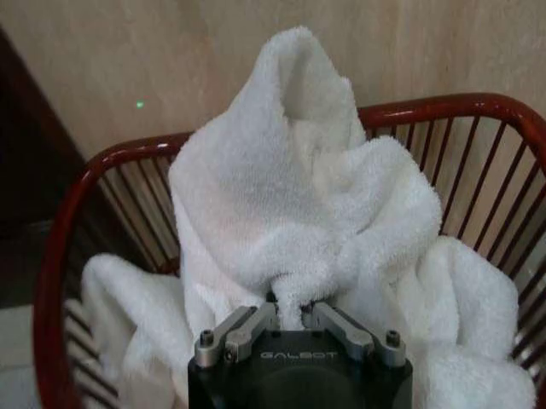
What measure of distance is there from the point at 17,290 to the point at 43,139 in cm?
59.0

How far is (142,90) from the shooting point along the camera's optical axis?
9.96 inches

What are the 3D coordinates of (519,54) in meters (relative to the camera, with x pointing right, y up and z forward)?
(0.213, 0.102, 0.238)

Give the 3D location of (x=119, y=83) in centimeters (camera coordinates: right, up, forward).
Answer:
(-14.4, 8.6, 24.9)

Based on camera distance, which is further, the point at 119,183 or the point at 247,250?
the point at 119,183

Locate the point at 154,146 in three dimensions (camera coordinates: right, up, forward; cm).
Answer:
(-12.2, 4.7, 27.5)

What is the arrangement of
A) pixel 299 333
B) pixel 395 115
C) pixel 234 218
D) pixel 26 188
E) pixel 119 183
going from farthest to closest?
pixel 26 188 > pixel 119 183 > pixel 395 115 > pixel 234 218 > pixel 299 333

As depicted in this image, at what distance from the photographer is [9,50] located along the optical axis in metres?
0.226

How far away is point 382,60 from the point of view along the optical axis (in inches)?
9.44

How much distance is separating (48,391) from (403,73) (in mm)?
315

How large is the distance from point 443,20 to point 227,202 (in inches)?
8.18

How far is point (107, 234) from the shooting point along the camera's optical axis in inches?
12.95

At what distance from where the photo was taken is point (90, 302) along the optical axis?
235mm

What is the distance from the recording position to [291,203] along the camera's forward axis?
0.171m

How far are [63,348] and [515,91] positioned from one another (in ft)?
1.331

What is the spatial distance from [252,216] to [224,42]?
126mm

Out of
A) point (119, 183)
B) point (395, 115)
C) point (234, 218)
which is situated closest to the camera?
point (234, 218)

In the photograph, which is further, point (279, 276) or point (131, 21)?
point (131, 21)

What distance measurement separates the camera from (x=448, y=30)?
0.743 ft

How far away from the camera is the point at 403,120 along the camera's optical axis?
24.8 centimetres

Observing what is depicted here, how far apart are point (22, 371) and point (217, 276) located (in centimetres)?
69.9

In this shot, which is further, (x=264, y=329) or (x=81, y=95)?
(x=81, y=95)

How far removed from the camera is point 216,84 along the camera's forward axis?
0.824 feet
